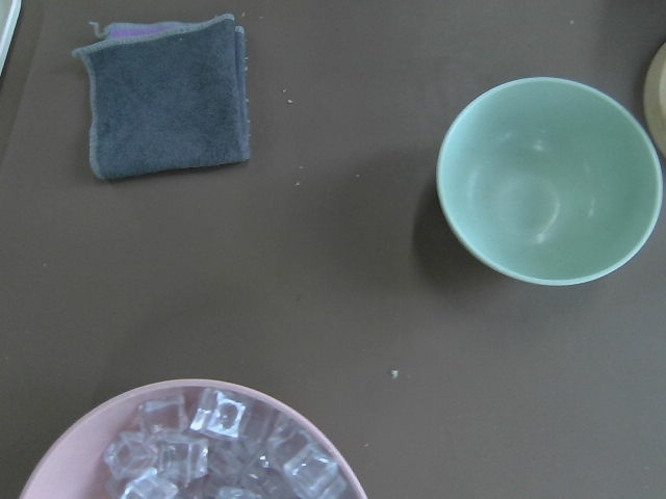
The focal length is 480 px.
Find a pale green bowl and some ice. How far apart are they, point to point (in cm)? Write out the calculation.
Pale green bowl: pixel (548, 172), depth ≈ 34.4 cm
Ice: pixel (130, 454), depth ≈ 29.4 cm
Gap across the image ≈ 33.2 cm
Depth gap = 34.4 - 29.4 = 5.0 cm
Total distance = √(gap across the image² + depth gap²) = √(33.2² + 5.0²) = 33.6 cm
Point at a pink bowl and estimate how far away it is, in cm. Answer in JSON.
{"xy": [70, 472], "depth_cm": 27.8}
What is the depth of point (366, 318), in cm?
34.8
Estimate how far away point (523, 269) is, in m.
0.301
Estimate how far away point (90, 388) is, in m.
0.357
